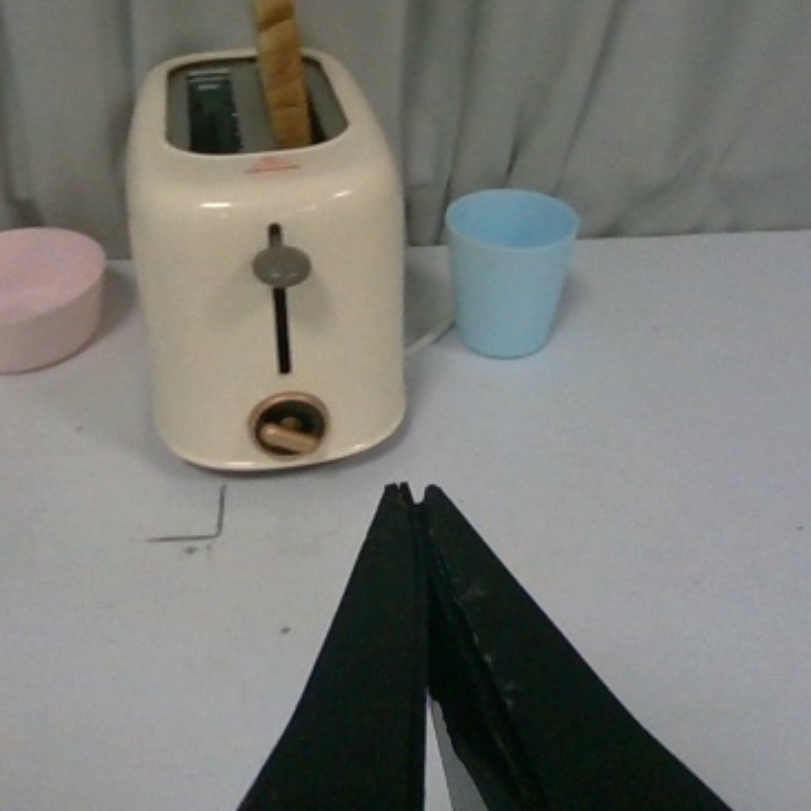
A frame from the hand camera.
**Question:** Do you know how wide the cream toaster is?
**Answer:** 12.3 centimetres

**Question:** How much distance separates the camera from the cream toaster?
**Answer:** 37.5 centimetres

